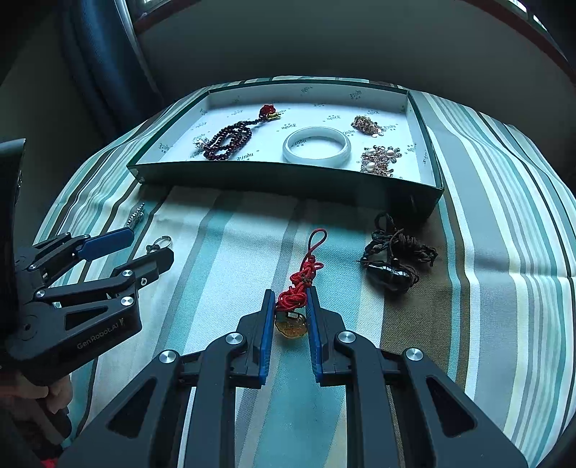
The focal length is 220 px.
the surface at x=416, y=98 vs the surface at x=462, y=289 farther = surface at x=416, y=98
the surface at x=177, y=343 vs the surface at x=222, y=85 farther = surface at x=222, y=85
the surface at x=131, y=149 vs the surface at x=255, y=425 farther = surface at x=131, y=149
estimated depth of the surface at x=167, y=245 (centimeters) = 16.9
